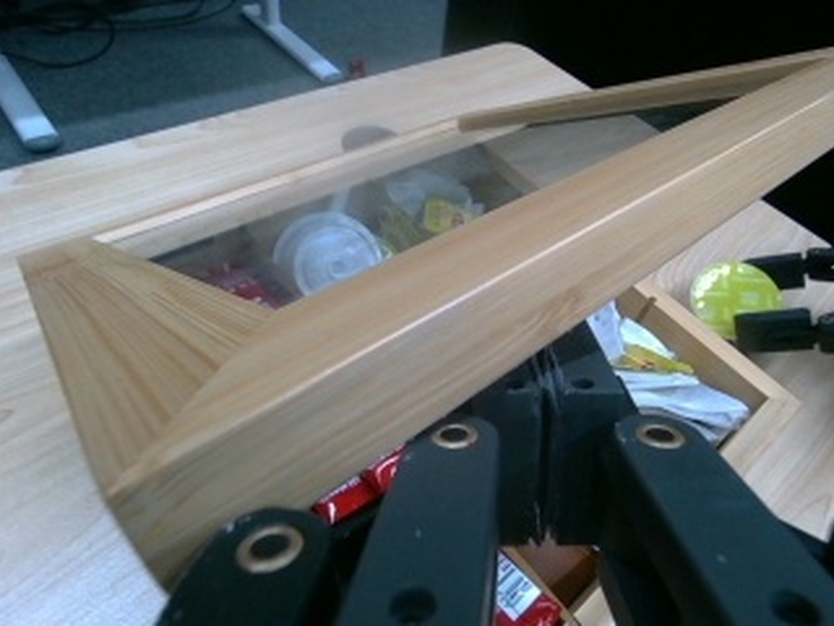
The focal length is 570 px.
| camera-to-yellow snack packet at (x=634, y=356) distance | 0.258 m |
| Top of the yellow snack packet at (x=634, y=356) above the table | 0.069 m |
